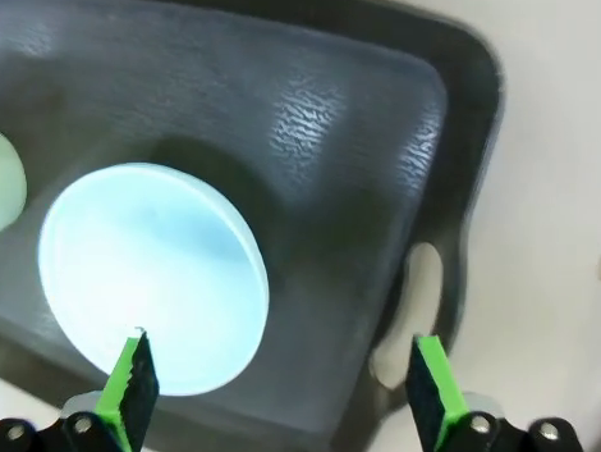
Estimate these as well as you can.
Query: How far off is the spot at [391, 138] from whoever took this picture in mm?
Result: 210
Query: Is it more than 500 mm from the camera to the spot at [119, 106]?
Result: no
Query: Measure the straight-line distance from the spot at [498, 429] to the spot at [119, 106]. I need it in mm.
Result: 230
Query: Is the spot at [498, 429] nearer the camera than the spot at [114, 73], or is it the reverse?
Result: spot at [498, 429]
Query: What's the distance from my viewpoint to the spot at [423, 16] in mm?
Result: 173
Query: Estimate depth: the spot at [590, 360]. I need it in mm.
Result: 224
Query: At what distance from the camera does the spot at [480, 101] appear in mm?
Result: 194
